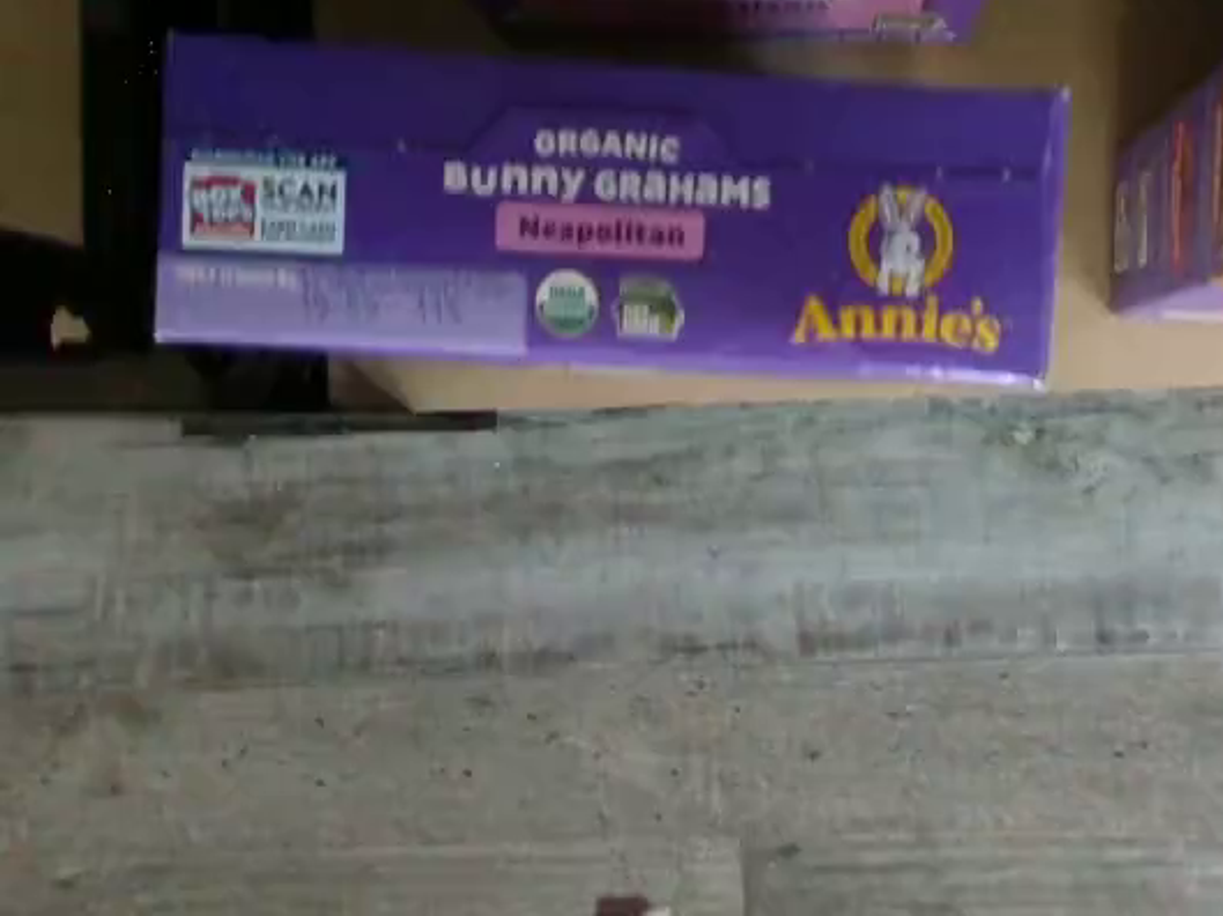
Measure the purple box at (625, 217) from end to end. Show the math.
Actual span ≈ 13.4 cm
Endpoints: (164, 188), (1054, 245)
Span in pixels = √((1054 - 164)² + (245 - 188)²) = 892 px
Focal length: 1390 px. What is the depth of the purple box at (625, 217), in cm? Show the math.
Distance from the camera = focal length × actual span / span in pixels = 1390 × 13.4 / 892 = 20.9 cm
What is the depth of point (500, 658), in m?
0.484
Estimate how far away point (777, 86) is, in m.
0.209
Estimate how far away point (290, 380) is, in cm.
40.6
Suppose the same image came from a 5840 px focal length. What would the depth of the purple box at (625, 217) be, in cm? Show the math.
Distance from the camera = focal length × actual span / span in pixels = 5840 × 13.4 / 892 = 87.7 cm
